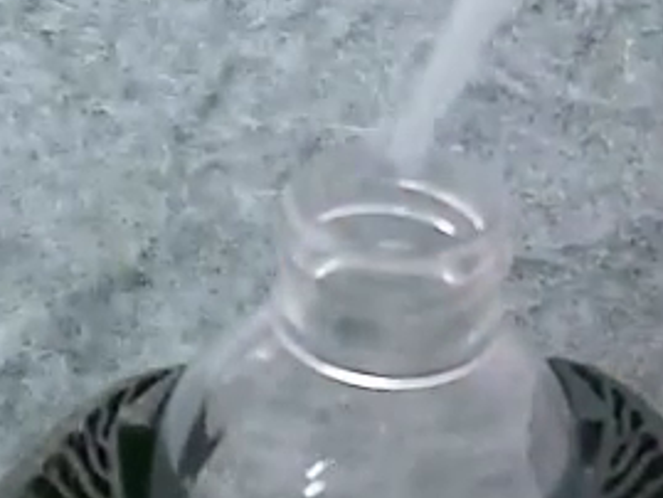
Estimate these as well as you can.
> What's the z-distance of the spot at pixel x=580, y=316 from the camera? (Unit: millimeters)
279
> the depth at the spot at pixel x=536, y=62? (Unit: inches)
12.5
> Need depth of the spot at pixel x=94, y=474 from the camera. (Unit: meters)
0.111
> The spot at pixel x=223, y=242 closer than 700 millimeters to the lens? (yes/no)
yes
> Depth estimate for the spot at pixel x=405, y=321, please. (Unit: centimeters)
12.4
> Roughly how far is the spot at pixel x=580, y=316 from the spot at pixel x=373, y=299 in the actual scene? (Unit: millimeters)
166
